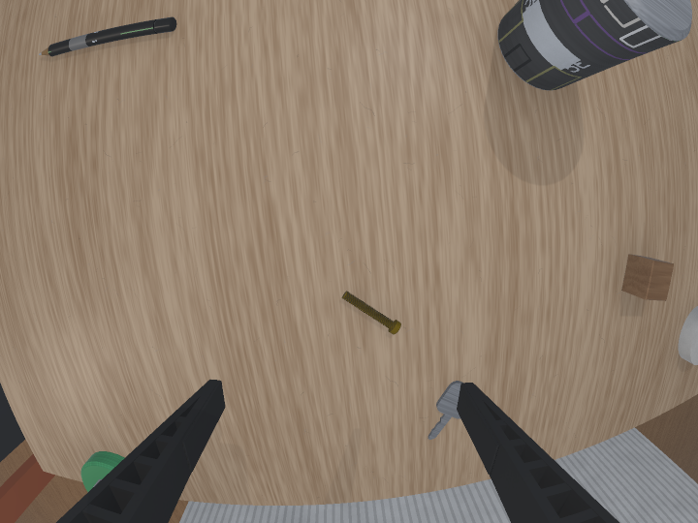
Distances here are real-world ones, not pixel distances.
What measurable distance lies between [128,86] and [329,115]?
5.76 inches

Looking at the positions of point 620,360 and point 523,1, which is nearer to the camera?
point 523,1

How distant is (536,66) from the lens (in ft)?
0.57

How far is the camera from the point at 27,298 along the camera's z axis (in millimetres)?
219

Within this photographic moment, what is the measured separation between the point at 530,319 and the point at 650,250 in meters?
0.14

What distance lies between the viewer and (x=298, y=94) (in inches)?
7.94

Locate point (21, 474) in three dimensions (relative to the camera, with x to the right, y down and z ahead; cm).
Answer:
(-119.2, 77.5, 72.8)

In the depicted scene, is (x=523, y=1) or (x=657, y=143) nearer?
(x=523, y=1)

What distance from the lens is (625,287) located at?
227 millimetres

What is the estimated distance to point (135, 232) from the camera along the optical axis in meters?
0.21

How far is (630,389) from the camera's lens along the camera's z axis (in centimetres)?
25.2

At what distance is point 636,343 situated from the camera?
0.24m

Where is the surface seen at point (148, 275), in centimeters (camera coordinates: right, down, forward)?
(-13.8, 1.0, 21.9)

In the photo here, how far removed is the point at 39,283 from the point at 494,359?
0.37 meters

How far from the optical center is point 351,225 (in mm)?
217

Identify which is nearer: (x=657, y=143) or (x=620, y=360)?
(x=657, y=143)

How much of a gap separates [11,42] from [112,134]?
0.618 feet
